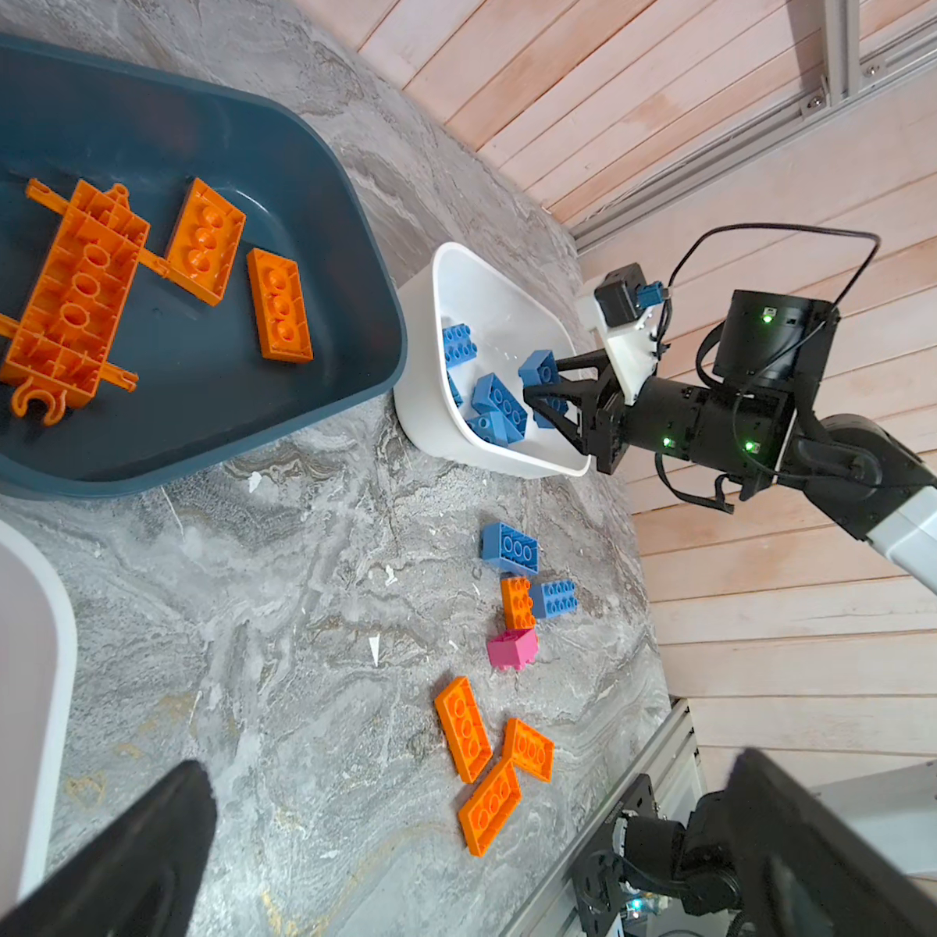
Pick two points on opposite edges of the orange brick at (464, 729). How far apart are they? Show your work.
Physical size ≈ 7.2 cm
Opposite edges: (449, 684), (479, 775)
Size in the image = √((479 - 449)² + (775 - 684)²) = 96 px
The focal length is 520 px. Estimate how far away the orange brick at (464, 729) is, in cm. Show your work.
Distance = focal length · physical size / size in the image = 520 · 7.2 / 96 = 39.0 cm
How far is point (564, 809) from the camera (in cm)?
49.9
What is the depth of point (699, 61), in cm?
62.3
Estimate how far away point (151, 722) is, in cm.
24.6
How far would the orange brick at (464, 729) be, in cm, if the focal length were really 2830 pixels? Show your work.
Distance = focal length · physical size / size in the image = 2830 · 7.2 / 96 = 212.2 cm
